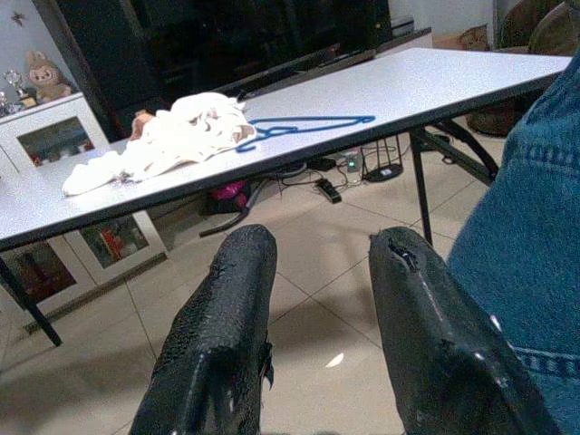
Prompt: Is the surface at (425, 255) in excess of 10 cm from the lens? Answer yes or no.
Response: No

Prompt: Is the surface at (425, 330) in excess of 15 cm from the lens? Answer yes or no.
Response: No

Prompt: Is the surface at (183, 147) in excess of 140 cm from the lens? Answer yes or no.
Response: No

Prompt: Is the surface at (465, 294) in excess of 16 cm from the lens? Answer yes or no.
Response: No

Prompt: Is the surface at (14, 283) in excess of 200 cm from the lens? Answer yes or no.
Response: No

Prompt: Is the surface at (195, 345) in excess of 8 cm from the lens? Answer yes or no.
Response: No

